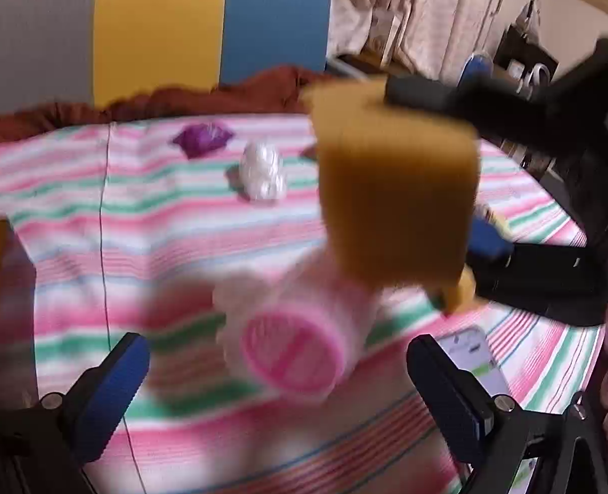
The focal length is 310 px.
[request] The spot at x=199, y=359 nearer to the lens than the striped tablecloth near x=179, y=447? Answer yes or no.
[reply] No
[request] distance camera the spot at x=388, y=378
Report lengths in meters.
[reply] 0.191
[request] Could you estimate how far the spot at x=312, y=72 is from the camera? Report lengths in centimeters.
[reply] 62.9
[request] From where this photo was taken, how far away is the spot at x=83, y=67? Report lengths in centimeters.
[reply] 57.2
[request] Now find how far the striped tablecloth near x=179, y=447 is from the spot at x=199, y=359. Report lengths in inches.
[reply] 2.2
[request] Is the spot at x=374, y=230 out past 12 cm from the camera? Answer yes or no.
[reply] No
